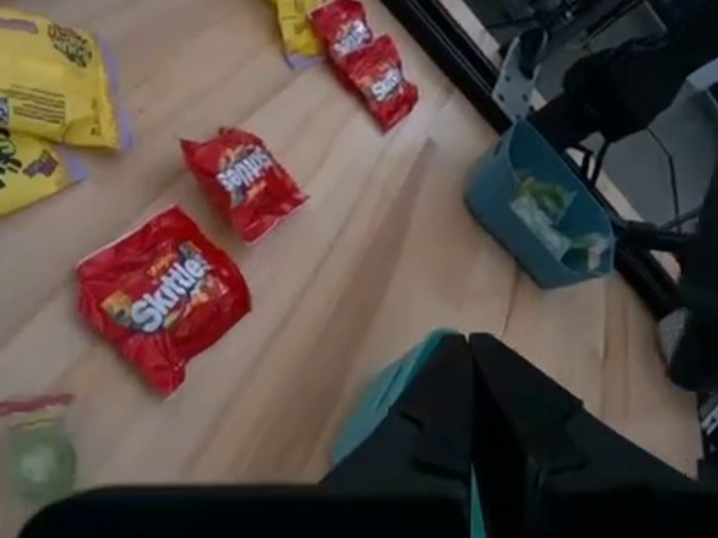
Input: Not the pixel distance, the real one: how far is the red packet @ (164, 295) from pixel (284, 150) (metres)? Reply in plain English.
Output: Between the red packet @ (164, 295) and pixel (284, 150), the distance is 0.152 metres.
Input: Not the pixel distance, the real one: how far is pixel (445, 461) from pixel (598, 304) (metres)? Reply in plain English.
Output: Between pixel (445, 461) and pixel (598, 304), the distance is 0.596 metres.
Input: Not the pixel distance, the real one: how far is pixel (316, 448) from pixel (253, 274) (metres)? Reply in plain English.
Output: Between pixel (316, 448) and pixel (253, 274), the distance is 0.102 metres.
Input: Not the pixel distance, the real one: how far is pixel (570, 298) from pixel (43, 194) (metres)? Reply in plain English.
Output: Between pixel (570, 298) and pixel (43, 194), the distance is 0.468 metres.
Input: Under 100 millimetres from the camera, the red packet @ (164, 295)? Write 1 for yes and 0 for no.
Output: 0
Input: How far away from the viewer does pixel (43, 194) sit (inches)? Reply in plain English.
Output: Pixel (43, 194) is at a depth of 10.5 inches.
